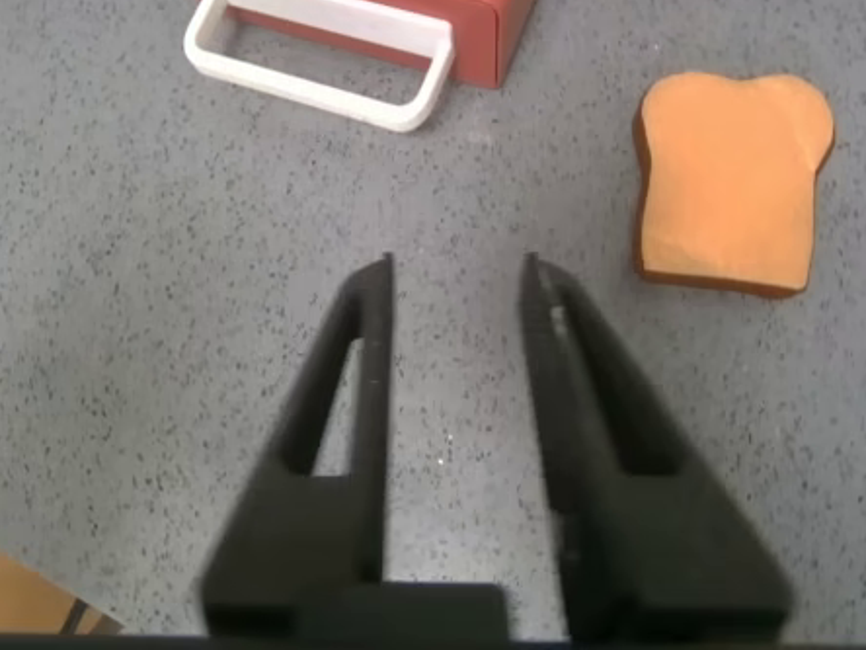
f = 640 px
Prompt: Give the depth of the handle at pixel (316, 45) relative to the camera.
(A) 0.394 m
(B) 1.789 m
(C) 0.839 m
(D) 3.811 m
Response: A

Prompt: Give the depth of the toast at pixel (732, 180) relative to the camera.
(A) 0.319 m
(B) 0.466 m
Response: A

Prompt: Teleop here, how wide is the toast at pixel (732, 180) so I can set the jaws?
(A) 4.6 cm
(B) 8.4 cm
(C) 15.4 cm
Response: B

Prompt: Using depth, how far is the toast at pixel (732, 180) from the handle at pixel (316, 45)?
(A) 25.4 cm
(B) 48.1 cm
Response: A

